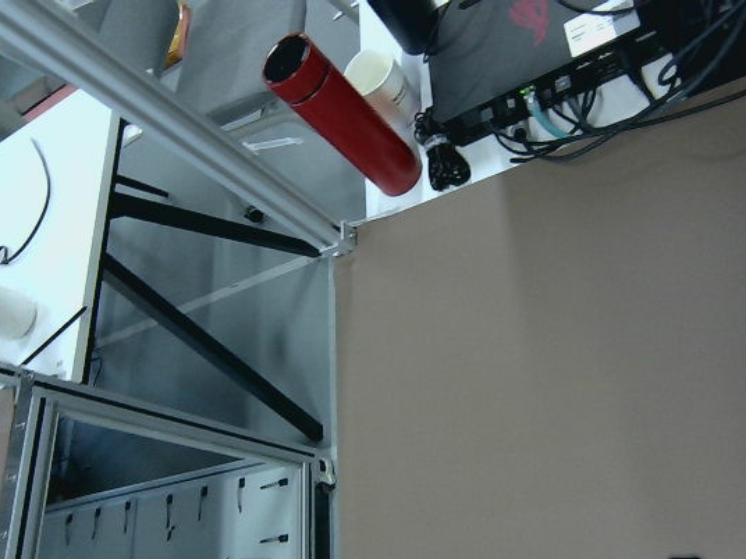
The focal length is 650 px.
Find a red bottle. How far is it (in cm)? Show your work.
Location: (340, 113)
Edge pixels: (272, 47), (412, 186)
Apparent span = √((412 - 272)² + (186 - 47)²) = 197 px
Real span ≈ 21.0 cm
Depth = focal length · real span / apparent span = 650 · 21.0 / 197 = 69.3 cm
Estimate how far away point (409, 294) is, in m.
0.71
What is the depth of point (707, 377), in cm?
51.7
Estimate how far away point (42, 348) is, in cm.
98.4
